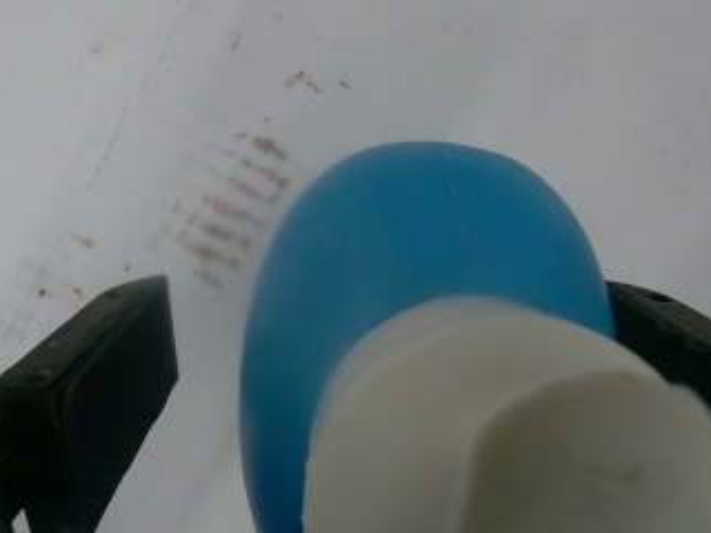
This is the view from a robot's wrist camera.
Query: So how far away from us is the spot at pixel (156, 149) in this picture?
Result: It's roughly 213 mm from the lens.
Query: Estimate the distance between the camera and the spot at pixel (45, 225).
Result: About 213 mm from the camera.
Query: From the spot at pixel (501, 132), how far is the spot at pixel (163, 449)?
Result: That's roughly 219 mm.
